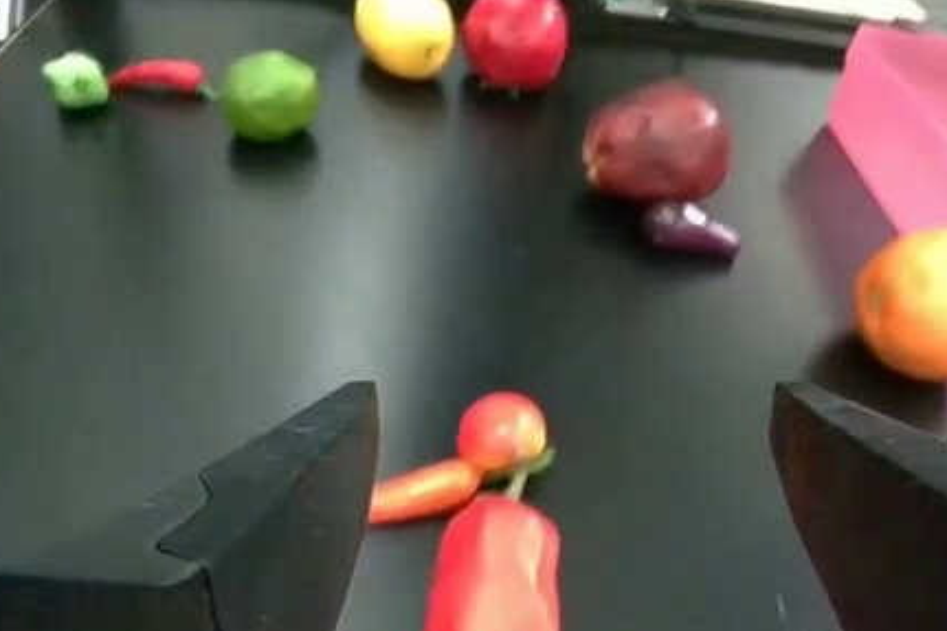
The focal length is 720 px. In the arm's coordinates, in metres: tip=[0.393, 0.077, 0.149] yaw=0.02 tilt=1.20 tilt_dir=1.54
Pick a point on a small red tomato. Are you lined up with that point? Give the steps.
Small red tomato: at (502, 436)
Going straight down, the gripper lands: below the image
Gap right in the image ≈ -0.003 m
Gap up in the image ≈ 0.090 m
Image right, in the arm's axes = (cos(yaw), sin(yaw)) = (cos(0.02), sin(0.02)) = (1.000, 0.020)
Image up, in the arm's axes = (-sin(yaw), cos(yaw)) = (-0.020, 1.000)
Move = gap right · image right + gap up · image up = -0.003 · (1.000, 0.020) + 0.090 · (-0.020, 1.000) = (-0.005, 0.090) m
Target = tip + move = (0.393, 0.077) + (-0.005, 0.090) = (0.388, 0.167) m
Distance to move = √((-0.005)² + 0.090²) = 0.090 m
Lined up (within 0.02 m)? 0.090 ≥ 0.02, so no
